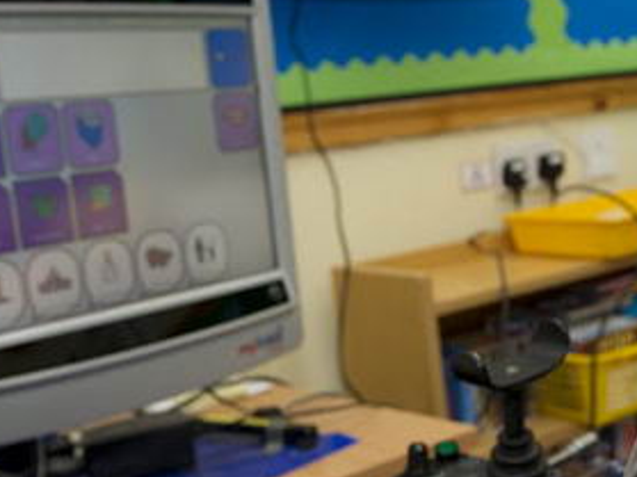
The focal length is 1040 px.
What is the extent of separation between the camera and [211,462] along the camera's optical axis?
1.14 m

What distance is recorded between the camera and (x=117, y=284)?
1072 mm

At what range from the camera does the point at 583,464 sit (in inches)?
48.9

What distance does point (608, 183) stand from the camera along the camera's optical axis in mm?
2238

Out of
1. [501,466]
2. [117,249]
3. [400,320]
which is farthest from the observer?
[400,320]

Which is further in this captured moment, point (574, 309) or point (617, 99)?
point (617, 99)

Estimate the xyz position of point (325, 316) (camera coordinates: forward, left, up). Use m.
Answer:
(1.88, -0.01, -0.14)

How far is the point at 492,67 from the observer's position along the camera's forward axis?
2.06 m

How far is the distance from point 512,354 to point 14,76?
58 cm

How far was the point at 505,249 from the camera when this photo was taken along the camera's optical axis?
2.01m

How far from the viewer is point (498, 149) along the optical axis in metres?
2.07

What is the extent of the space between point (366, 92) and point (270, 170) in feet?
2.50

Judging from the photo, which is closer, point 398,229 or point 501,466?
point 501,466

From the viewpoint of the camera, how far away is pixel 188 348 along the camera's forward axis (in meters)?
1.10

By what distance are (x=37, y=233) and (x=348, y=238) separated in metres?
0.93

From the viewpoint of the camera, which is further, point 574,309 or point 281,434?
point 574,309

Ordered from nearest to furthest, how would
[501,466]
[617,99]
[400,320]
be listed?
[501,466] → [400,320] → [617,99]

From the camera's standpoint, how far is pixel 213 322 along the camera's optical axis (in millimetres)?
1127

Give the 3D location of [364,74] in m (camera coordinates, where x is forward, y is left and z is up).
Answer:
(1.91, -0.08, 0.30)

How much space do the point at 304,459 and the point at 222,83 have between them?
408mm

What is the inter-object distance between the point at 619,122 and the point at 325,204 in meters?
0.78

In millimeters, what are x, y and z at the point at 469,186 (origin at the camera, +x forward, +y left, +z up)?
(2050, -297, 104)

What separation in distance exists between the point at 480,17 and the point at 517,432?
4.99ft
